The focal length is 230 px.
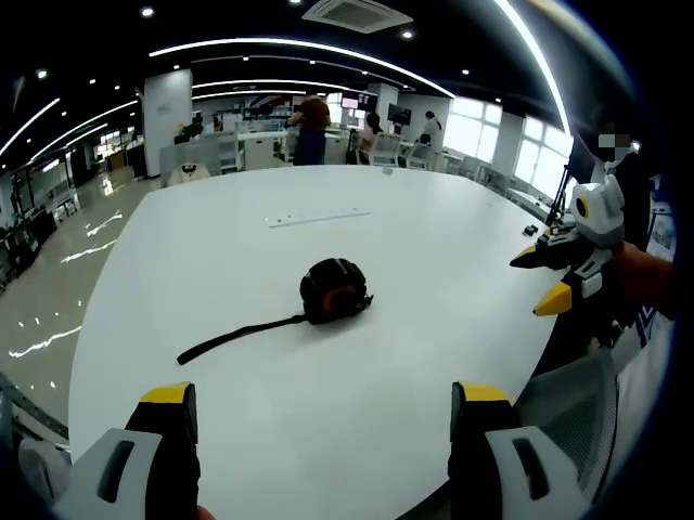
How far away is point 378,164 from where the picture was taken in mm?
2794

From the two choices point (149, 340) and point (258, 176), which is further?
point (258, 176)

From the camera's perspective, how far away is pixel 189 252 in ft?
1.367

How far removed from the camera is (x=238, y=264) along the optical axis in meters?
0.404

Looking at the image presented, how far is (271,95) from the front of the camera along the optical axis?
15.726 feet

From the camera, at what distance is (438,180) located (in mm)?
1266

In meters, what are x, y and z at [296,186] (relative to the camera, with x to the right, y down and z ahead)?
(-0.134, -0.315, 0.784)

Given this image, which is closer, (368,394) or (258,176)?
(368,394)

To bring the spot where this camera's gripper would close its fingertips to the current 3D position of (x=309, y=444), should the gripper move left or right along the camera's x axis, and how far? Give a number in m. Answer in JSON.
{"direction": "left", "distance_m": 0.028}

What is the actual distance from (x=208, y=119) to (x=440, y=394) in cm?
692.5

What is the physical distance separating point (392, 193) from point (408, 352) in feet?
2.347

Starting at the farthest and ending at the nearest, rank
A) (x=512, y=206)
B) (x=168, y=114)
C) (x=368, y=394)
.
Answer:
1. (x=168, y=114)
2. (x=512, y=206)
3. (x=368, y=394)

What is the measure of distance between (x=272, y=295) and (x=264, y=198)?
0.432 metres

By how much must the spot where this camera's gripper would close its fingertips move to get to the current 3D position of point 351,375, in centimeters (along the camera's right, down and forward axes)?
(1.9, 6.6, 14.6)

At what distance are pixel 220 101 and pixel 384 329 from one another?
6.922 meters

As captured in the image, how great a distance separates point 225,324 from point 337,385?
177mm

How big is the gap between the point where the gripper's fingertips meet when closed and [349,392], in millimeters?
151

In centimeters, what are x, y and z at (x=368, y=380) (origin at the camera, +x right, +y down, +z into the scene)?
(4.2, 13.1, 25.7)

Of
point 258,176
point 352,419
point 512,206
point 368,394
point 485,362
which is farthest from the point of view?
point 512,206

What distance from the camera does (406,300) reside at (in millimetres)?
376

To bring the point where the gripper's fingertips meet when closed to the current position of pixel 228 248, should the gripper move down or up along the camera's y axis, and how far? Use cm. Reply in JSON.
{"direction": "up", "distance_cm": 11.1}

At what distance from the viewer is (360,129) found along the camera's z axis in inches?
122.21

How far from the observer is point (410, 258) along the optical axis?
48.2 cm

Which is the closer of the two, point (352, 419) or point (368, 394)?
point (352, 419)

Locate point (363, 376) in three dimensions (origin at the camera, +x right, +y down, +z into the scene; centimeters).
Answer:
(3.7, 12.6, 26.1)

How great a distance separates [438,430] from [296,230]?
1.573 feet

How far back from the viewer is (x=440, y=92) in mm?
4111
